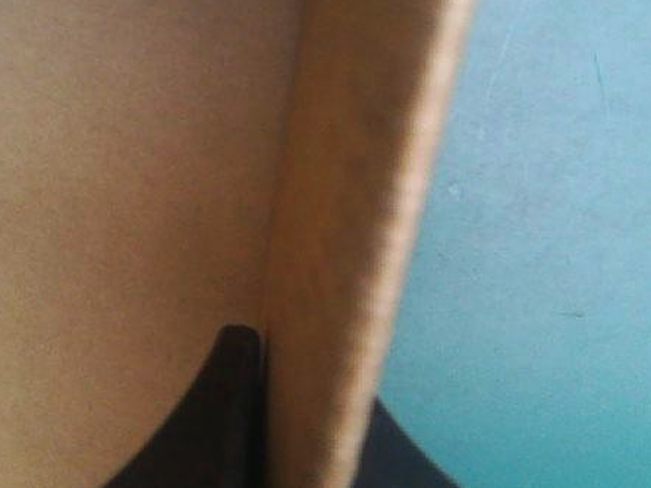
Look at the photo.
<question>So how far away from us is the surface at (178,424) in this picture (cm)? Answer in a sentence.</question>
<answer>I'd estimate 8.9 cm.</answer>
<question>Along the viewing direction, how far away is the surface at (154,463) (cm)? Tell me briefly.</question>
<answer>Depth: 8.0 cm.</answer>
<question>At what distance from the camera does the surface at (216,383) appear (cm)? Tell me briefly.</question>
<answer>Around 9.9 cm.</answer>
